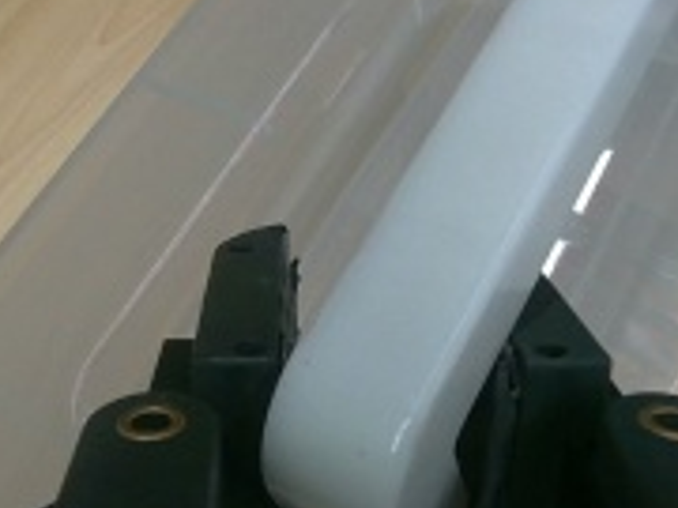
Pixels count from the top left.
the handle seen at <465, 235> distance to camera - 9.2 cm.
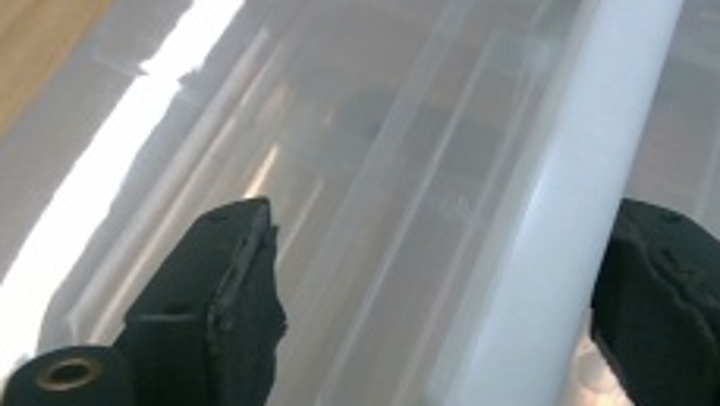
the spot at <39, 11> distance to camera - 38.8 cm.
